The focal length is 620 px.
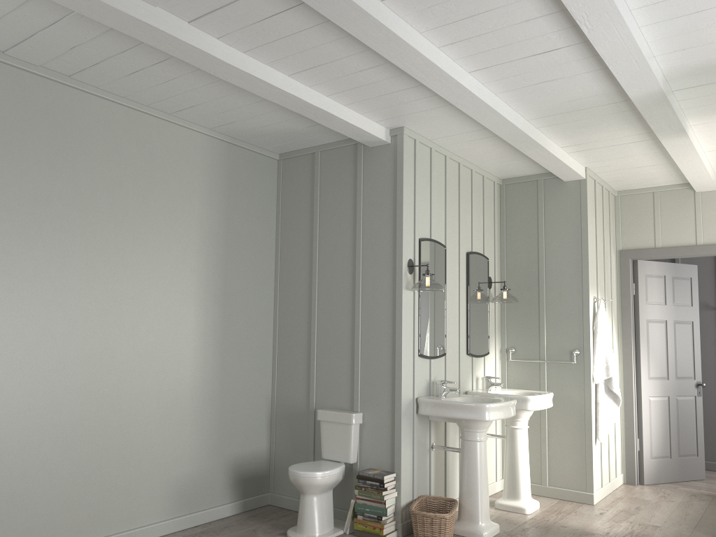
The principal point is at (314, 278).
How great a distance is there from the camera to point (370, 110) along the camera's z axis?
4.03 meters

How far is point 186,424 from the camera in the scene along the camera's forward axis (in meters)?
4.20

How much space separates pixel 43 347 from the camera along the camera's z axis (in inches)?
135

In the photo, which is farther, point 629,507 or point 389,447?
point 629,507

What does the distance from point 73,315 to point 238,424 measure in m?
1.56

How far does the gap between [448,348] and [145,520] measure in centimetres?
245

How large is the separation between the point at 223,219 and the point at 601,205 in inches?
136

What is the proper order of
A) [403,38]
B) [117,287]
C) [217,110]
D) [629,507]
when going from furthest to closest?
[629,507]
[217,110]
[117,287]
[403,38]

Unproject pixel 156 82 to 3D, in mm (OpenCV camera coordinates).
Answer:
(-936, -1156, 3656)

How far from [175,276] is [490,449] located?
3061mm

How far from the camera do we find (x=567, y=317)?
524cm

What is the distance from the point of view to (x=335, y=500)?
14.5 feet

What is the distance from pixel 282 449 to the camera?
476cm

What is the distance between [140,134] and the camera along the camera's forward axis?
400cm

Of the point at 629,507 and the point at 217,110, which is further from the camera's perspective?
the point at 629,507

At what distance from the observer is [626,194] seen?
19.6 feet

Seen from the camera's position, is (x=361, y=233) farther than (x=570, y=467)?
No

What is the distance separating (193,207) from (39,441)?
1.80m

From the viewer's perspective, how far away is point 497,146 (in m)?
4.72

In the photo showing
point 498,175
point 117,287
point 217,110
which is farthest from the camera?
point 498,175

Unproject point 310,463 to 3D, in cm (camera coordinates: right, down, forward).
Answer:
(-3, 127, 424)

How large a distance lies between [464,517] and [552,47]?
298 cm

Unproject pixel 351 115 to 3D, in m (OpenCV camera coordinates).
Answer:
(0.24, -1.05, 4.01)
